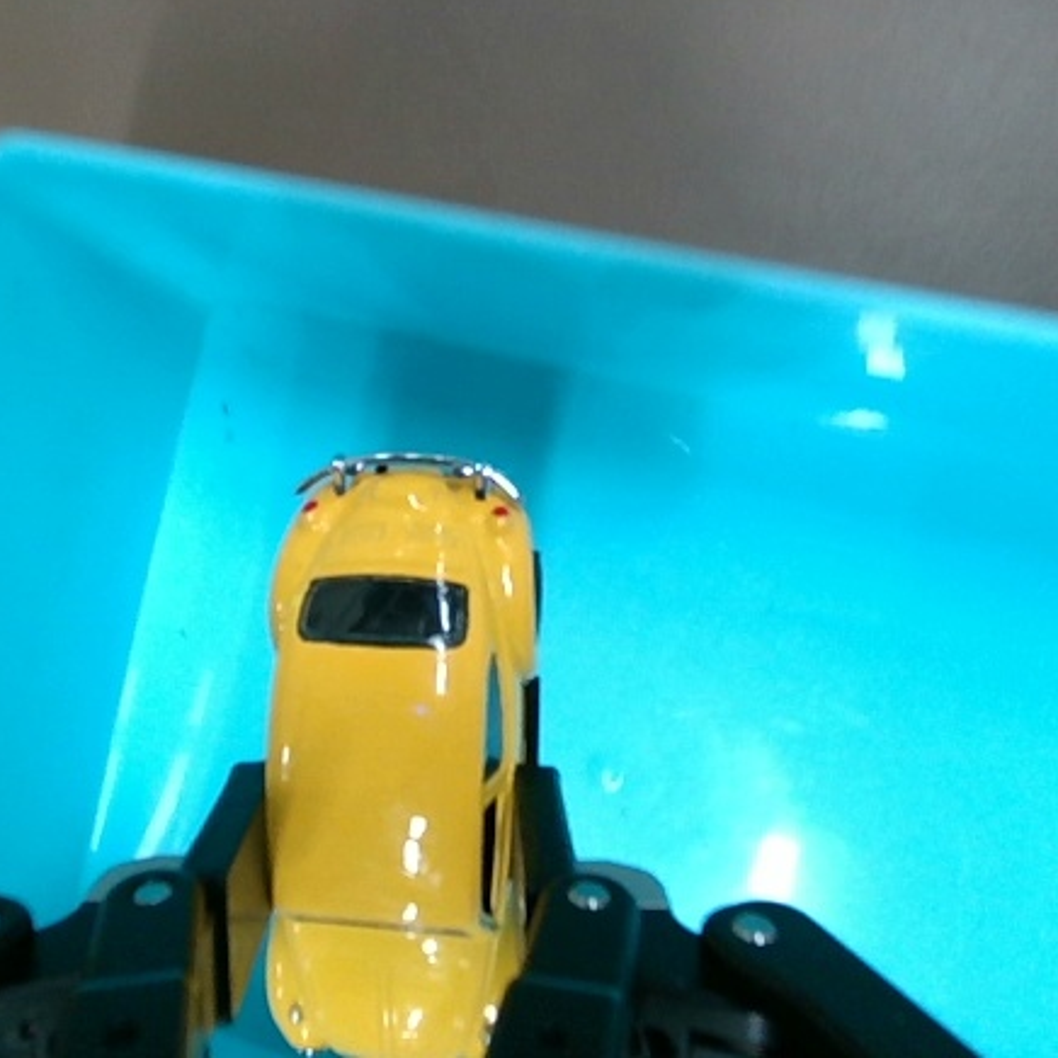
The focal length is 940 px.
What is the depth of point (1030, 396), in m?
0.191
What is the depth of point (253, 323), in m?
0.290
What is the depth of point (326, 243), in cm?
21.0
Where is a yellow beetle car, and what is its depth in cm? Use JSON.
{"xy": [404, 586], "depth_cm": 14.7}
